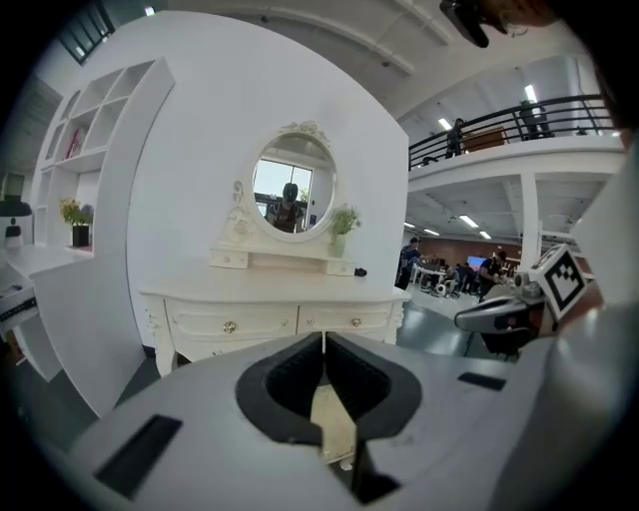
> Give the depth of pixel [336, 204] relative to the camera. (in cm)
83.1
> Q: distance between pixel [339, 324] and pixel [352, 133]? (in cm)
110.9
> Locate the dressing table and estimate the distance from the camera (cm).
[269, 320], 40.9 cm
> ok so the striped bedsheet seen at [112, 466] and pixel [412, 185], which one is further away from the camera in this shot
Not in this picture.
